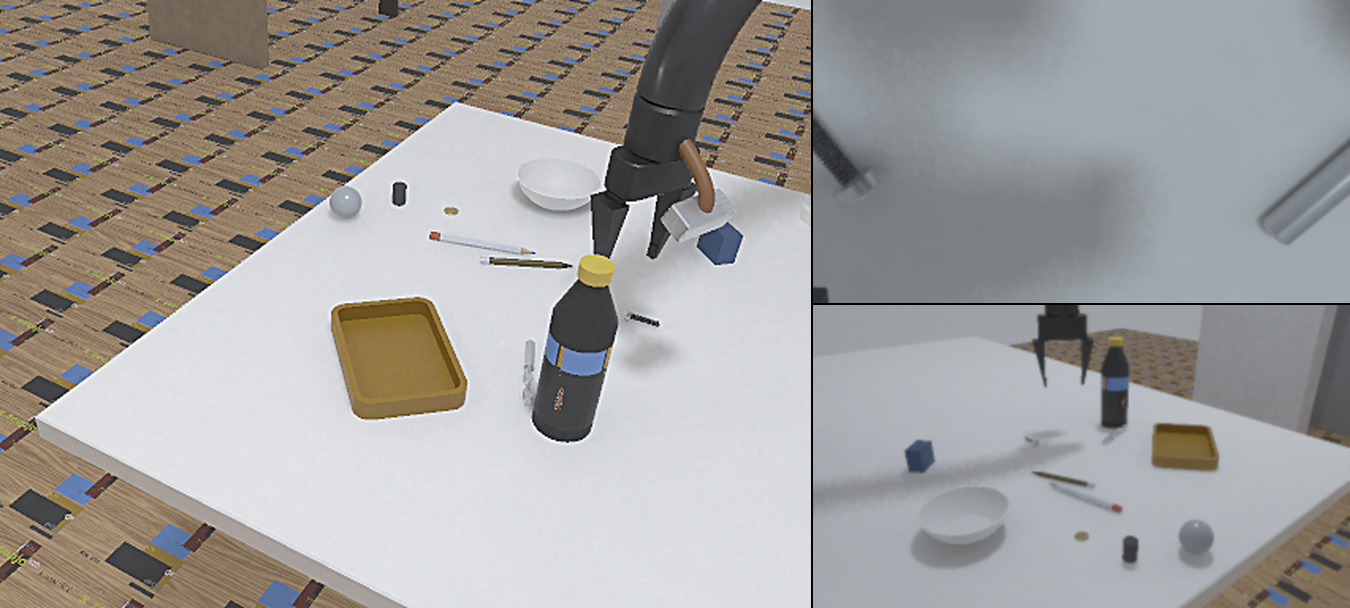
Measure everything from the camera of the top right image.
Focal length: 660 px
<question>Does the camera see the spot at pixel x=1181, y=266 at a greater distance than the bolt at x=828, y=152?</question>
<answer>yes</answer>
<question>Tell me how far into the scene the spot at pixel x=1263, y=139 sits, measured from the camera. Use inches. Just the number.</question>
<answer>8.1</answer>
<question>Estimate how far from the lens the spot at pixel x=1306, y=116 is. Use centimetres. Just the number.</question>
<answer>20.3</answer>
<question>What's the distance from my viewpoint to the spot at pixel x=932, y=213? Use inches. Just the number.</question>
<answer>8.4</answer>
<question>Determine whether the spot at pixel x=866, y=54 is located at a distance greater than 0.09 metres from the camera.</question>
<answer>yes</answer>
